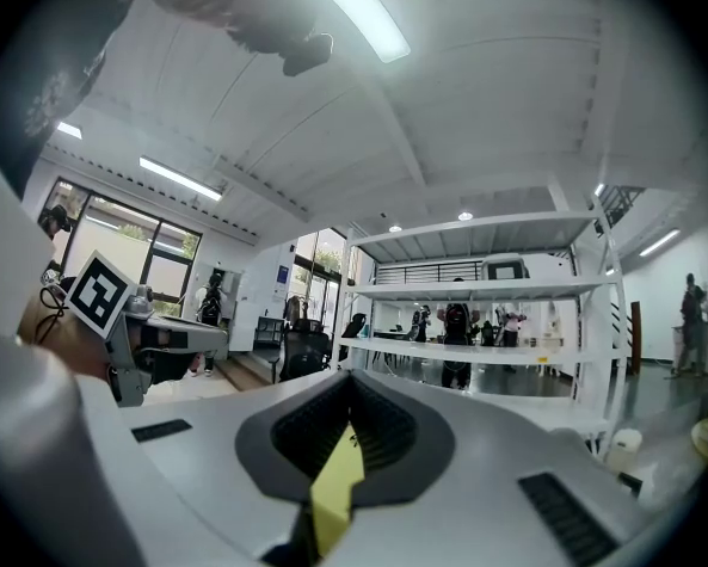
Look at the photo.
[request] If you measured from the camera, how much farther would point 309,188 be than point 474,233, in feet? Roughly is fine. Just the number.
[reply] 4
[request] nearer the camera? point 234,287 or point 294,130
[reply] point 294,130
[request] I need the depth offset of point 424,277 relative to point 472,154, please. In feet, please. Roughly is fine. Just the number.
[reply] 18
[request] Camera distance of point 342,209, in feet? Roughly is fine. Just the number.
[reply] 8
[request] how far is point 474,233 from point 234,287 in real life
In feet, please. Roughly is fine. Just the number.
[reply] 13
